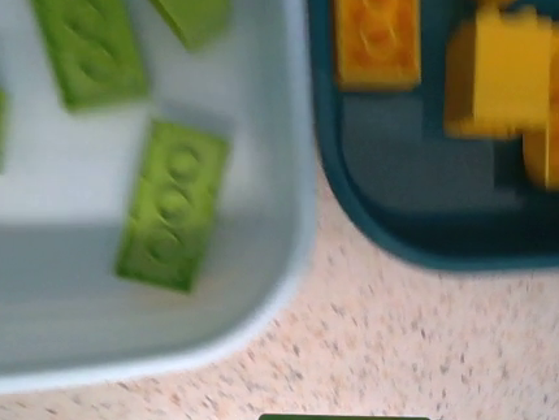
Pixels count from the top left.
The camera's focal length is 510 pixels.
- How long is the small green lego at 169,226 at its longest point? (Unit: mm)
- About 63 millimeters.
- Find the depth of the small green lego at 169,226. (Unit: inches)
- It's about 7.9 inches away.
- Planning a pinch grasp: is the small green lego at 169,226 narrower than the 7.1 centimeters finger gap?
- yep
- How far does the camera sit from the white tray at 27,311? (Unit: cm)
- The camera is 20.6 centimeters from the white tray at 27,311.
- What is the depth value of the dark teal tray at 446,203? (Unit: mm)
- Its depth is about 229 millimeters.
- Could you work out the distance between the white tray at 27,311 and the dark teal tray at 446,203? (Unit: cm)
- I get 18.4 centimeters.
